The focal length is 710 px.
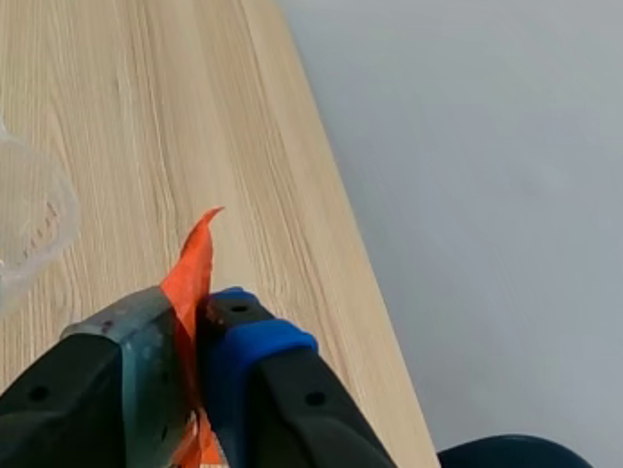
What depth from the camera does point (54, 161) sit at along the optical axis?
532 millimetres

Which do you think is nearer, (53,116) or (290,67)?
(53,116)

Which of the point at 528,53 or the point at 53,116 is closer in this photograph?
the point at 53,116

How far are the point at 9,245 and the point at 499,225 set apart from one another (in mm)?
765

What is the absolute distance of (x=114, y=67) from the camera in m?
0.65

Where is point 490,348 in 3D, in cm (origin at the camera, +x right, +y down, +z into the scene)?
(28.7, 18.5, 114.5)

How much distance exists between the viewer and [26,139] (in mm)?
527

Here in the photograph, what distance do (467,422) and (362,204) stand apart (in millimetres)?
448

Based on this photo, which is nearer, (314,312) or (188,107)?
(314,312)

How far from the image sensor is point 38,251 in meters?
0.39

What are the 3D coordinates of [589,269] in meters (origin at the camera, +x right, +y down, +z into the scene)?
(0.397, 0.052, 1.035)

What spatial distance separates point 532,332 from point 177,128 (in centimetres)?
69.8

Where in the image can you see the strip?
(188,296)

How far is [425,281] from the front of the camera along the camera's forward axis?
112.0 centimetres

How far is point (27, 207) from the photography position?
0.41m

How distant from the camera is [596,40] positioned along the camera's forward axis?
89.7 centimetres

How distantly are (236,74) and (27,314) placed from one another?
0.43 metres

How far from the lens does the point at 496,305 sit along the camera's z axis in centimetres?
110.6
